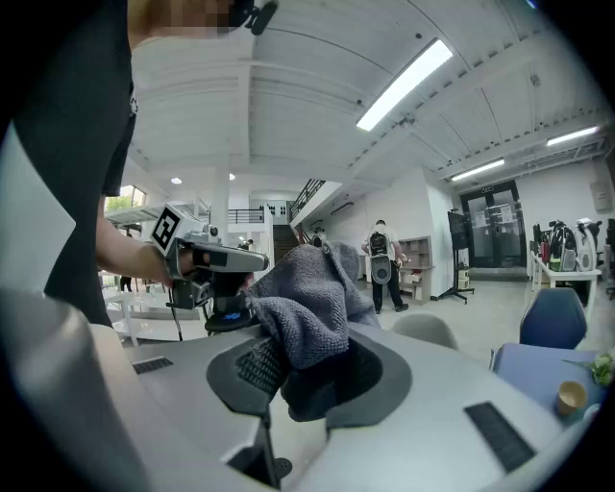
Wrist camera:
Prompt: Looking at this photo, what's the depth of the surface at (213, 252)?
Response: The depth is 19.6 centimetres.

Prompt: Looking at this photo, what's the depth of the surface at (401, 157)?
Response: The depth is 246.9 centimetres.

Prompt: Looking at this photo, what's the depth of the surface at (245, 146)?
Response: The depth is 182.1 centimetres.

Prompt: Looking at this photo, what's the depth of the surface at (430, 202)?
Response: The depth is 252.8 centimetres.

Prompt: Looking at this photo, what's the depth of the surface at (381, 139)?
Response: The depth is 200.9 centimetres.

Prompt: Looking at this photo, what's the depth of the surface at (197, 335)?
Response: The depth is 146.5 centimetres.

